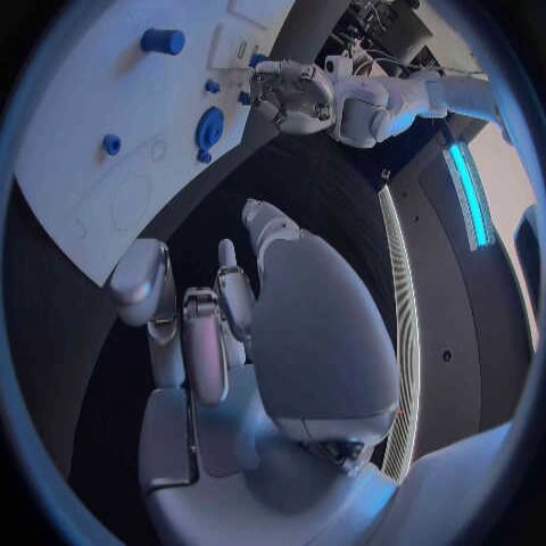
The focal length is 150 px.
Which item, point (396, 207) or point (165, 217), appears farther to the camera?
point (396, 207)

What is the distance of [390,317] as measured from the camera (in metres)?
1.147

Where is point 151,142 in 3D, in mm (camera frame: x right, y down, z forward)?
(-134, -120, 123)

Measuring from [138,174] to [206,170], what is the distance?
18.5cm

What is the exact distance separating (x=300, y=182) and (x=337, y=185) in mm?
566

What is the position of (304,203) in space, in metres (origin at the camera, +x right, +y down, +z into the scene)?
(0.266, -0.406, 1.066)

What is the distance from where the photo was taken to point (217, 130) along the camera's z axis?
0.206 metres

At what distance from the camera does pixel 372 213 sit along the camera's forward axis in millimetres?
1679

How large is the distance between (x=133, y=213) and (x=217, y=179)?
0.264 m

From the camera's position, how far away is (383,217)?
185.5 cm

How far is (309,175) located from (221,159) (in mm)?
1141

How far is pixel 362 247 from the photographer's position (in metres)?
1.247

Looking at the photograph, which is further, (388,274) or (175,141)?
(388,274)

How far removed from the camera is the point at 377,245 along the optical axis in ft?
4.680

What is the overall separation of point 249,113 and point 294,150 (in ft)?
4.001

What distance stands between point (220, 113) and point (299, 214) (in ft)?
2.850

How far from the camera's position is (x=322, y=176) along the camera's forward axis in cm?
134.7

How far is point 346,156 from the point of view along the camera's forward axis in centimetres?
203.6

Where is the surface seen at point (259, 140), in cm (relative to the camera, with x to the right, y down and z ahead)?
(-2.9, -38.3, 48.2)

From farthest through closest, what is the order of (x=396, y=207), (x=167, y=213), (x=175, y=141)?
(x=396, y=207), (x=167, y=213), (x=175, y=141)

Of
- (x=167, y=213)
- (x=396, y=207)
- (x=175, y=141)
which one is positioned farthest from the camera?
(x=396, y=207)

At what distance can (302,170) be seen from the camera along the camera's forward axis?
1221 mm
